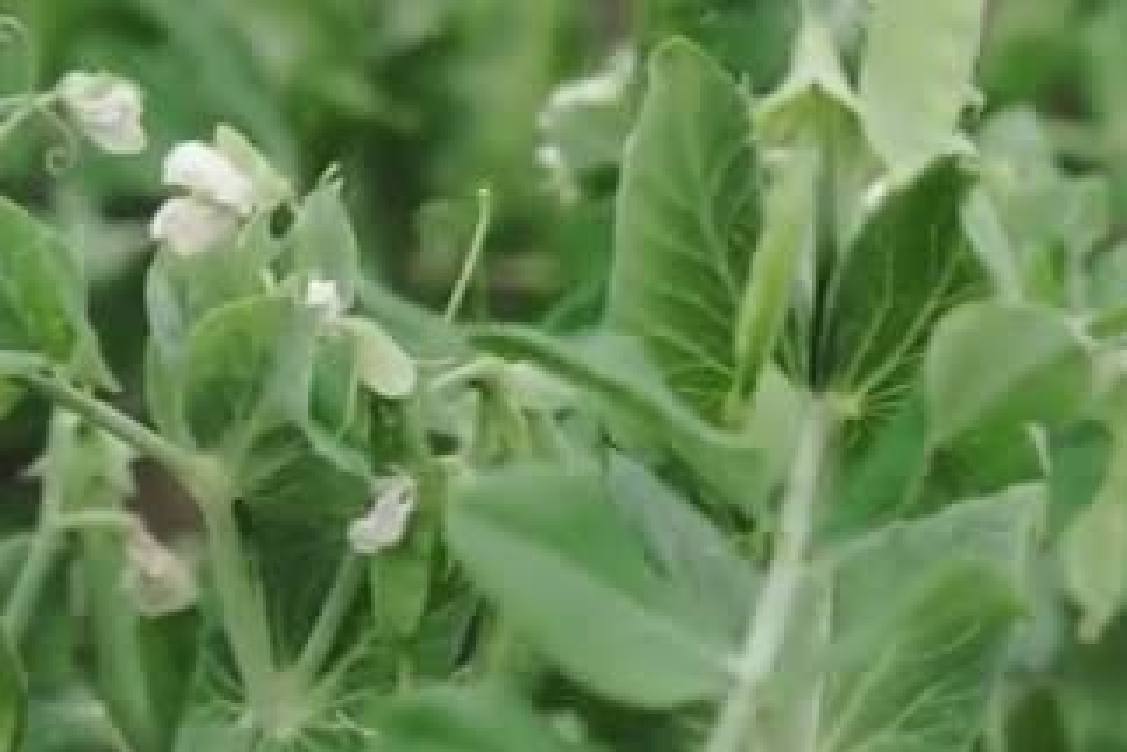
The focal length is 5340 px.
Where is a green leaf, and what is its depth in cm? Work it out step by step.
Pixel: (687, 225)
Endpoints: (687, 43), (687, 400)
Apparent size = 400 - 43 = 357 px
True size ≈ 5.8 cm
Distance from the camera = focal length · true size / apparent size = 5340 · 5.8 / 357 = 86.8 cm
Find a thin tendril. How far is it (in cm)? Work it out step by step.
Pixel: (474, 253)
Endpoints: (449, 320), (491, 194)
Apparent size = √((491 - 449)² + (320 - 194)²) = 133 px
True size ≈ 2.3 cm
Distance from the camera = focal length · true size / apparent size = 5340 · 2.3 / 133 = 92.3 cm
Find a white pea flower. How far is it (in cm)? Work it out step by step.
Pixel: (215, 190)
Endpoints: (155, 239), (260, 155)
Apparent size = √((260 - 155)² + (239 - 155)²) = 134 px
True size ≈ 2.3 cm
Distance from the camera = focal length · true size / apparent size = 5340 · 2.3 / 134 = 91.7 cm
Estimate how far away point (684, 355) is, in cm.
87.0
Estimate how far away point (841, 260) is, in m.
0.861
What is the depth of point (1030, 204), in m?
1.039
